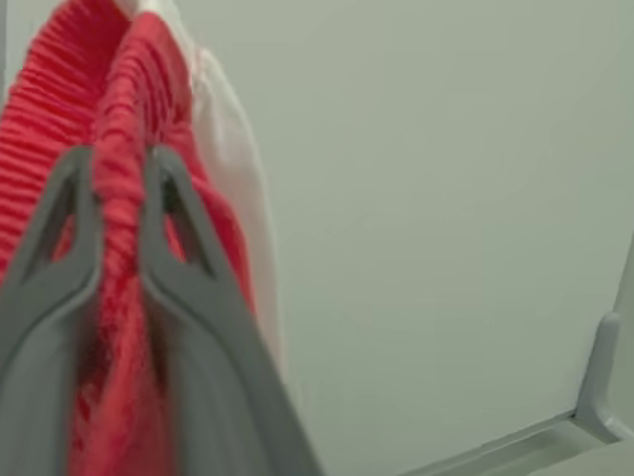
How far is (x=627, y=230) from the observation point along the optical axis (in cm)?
119.1

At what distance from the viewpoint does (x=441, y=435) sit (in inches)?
42.95

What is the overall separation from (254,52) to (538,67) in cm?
40.2

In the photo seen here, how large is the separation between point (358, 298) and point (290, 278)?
0.365 feet

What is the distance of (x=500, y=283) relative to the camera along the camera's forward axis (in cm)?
104.3

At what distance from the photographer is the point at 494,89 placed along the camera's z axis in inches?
35.31

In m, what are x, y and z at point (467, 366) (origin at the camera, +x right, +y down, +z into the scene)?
(0.182, 0.159, 1.066)

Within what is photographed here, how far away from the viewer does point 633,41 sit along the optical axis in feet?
3.386

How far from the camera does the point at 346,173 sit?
796 millimetres

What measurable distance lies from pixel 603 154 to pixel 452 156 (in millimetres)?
287

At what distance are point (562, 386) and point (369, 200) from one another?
0.557m

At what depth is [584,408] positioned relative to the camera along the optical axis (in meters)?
1.289

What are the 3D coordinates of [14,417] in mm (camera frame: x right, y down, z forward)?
(-25, 15, 60)

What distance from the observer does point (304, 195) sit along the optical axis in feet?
2.527

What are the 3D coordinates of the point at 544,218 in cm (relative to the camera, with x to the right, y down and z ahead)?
(27.6, -3.1, 105.0)

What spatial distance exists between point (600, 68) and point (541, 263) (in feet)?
0.846

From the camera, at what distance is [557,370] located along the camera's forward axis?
1.219 metres

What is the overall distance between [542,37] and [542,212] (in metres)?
0.233
